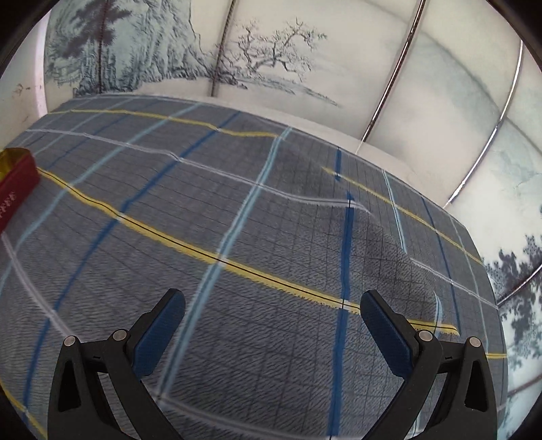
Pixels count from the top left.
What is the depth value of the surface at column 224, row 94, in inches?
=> 20.8 inches
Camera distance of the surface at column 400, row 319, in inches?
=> 2.9 inches
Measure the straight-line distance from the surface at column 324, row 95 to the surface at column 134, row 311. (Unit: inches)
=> 24.4 inches
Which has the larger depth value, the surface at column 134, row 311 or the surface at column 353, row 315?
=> the surface at column 353, row 315
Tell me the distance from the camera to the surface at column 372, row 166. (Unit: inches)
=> 13.7 inches
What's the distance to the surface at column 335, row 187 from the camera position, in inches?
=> 8.7 inches
